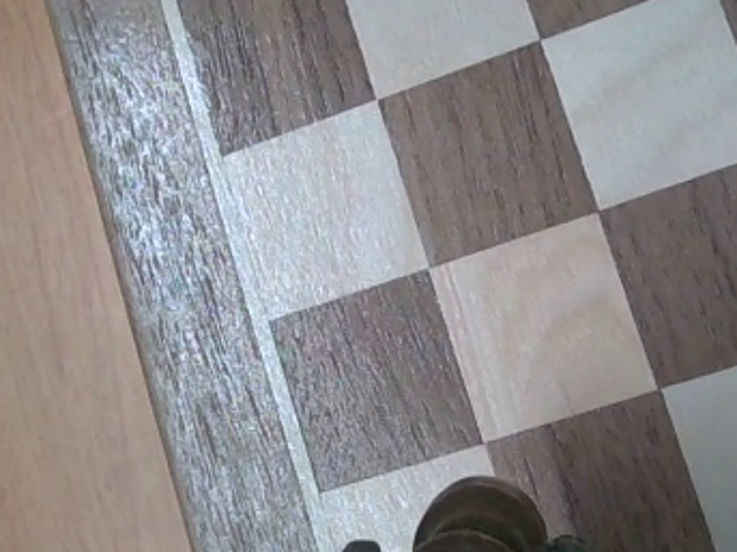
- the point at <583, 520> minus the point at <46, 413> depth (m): -0.053
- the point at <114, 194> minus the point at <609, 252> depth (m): 0.024
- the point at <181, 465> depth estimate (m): 0.152
